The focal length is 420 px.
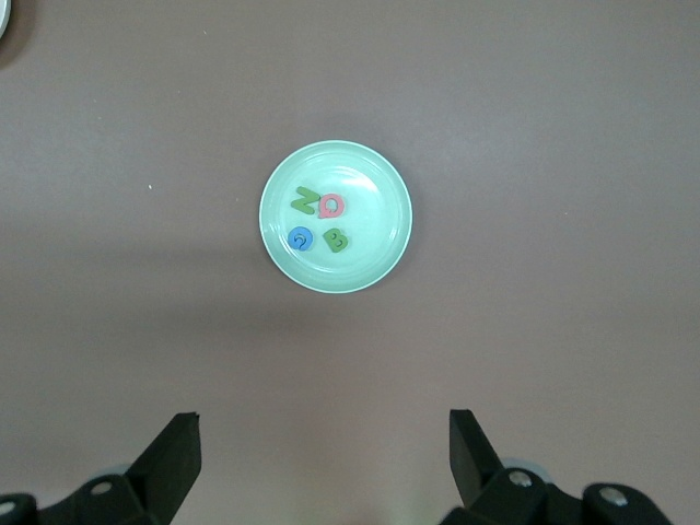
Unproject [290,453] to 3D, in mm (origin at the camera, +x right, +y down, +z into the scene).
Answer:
(-93, 283, 631)

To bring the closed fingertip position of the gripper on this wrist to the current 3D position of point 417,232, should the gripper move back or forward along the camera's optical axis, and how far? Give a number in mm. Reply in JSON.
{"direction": "forward", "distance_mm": 405}

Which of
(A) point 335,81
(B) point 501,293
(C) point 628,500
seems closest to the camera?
(C) point 628,500

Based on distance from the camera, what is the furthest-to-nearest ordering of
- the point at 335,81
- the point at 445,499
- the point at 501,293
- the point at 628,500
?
the point at 445,499 → the point at 501,293 → the point at 335,81 → the point at 628,500

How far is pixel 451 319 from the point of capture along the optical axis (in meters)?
0.589

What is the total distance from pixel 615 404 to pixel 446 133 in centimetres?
45.6

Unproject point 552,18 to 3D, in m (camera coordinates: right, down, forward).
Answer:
(0.248, -0.306, 0.520)

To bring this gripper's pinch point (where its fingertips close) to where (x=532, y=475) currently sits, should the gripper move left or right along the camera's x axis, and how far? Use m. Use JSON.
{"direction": "right", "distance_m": 0.055}

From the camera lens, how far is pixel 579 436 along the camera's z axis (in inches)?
24.28

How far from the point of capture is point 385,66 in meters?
0.534

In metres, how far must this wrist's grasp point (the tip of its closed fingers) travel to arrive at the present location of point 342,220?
0.418

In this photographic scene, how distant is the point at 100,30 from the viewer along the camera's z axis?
53.4 cm

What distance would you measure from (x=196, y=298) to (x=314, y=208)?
210mm

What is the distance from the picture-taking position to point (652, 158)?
545 mm

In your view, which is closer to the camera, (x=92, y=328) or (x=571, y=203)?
(x=571, y=203)

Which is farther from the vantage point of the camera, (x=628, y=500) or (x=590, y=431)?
(x=590, y=431)

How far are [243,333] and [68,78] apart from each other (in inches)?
15.97

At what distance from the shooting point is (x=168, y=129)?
554 mm

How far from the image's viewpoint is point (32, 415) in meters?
0.630

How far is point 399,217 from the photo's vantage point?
1.820 ft

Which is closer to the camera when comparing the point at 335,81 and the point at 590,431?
the point at 335,81

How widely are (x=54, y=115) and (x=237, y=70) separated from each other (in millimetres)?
253

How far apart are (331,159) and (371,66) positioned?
0.415 ft

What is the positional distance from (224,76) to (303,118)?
11.4cm

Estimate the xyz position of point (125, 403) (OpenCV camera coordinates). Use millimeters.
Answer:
(-337, 206, 623)

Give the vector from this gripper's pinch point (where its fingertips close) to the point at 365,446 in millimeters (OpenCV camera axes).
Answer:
(31, 212, 463)

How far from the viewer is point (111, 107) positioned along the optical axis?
550mm
